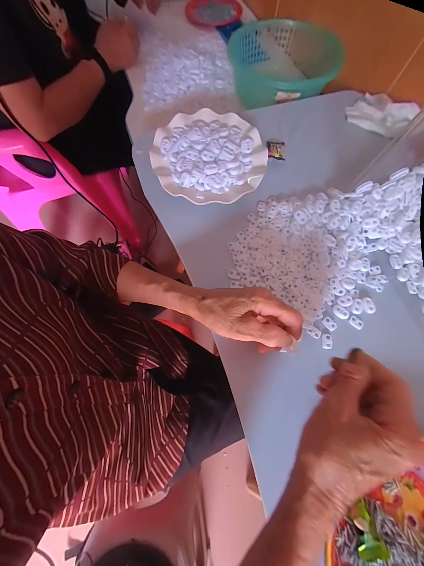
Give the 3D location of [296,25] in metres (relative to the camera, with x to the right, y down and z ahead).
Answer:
(0.172, -0.525, 0.445)

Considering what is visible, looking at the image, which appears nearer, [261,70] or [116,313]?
[116,313]

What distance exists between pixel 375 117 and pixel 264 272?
38.8 centimetres

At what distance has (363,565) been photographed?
203 millimetres

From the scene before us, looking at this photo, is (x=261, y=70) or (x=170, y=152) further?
(x=261, y=70)

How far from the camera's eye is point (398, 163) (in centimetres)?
31.0

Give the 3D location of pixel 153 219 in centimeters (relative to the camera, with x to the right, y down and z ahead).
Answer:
(-28.2, -30.5, 105.3)

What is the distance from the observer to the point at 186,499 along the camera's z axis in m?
0.628

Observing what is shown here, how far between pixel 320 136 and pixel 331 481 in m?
0.487

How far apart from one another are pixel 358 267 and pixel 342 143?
0.251 m

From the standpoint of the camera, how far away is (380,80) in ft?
1.800

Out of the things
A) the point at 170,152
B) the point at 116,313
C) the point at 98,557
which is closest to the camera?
the point at 170,152

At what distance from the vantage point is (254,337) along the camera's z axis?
21.9 cm

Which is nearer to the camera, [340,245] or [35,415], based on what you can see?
[35,415]

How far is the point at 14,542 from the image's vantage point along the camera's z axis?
0.169 m

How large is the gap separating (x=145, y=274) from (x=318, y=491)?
270mm

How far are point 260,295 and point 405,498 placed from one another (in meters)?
0.259

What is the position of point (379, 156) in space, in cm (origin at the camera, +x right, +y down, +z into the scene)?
(21.8, -16.5, 28.4)

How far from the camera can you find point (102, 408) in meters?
0.282

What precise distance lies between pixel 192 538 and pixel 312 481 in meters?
0.668

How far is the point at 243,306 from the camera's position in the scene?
0.735 feet

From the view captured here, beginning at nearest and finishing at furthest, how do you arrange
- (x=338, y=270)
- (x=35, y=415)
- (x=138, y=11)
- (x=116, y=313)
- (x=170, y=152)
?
(x=35, y=415) < (x=338, y=270) < (x=170, y=152) < (x=116, y=313) < (x=138, y=11)

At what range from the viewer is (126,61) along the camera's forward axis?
2.293 feet
